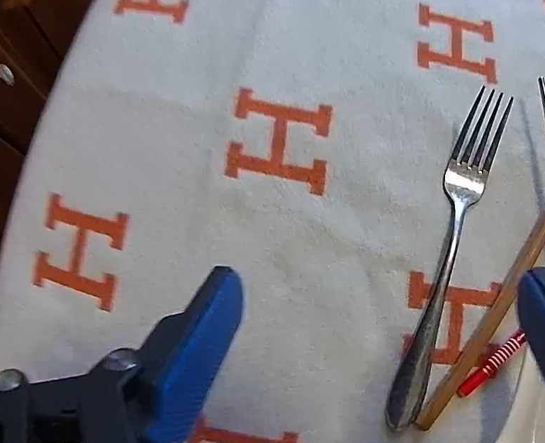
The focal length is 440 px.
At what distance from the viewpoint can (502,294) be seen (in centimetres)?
17.8

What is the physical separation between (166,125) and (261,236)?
0.071m

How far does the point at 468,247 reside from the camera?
0.185m

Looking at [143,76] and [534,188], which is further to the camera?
[143,76]

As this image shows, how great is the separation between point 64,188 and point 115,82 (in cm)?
6.0

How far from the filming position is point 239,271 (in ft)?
0.618

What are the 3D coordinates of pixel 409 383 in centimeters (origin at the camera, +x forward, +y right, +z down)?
(17.3, 5.5, 7.2)

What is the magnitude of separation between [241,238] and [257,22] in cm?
11.4

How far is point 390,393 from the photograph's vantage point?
0.174 metres

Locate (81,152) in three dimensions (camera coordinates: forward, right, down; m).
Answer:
(0.204, -0.098, -0.031)

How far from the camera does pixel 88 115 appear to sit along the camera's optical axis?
20.8cm

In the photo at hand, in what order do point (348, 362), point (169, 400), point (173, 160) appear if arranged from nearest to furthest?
point (169, 400), point (348, 362), point (173, 160)

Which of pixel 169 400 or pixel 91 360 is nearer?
pixel 169 400

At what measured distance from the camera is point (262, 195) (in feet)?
0.640

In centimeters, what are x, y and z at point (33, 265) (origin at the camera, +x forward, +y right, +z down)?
(19.3, -12.0, 2.5)

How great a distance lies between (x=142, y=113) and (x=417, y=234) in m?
0.144

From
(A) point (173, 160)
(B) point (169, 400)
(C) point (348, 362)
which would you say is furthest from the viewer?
(A) point (173, 160)

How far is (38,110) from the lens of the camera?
36.1 centimetres

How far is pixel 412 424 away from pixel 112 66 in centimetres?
22.7

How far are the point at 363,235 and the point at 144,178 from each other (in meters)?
0.104

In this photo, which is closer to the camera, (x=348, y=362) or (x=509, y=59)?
(x=348, y=362)

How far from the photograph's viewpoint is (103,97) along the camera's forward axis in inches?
8.25

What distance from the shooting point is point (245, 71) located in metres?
0.209
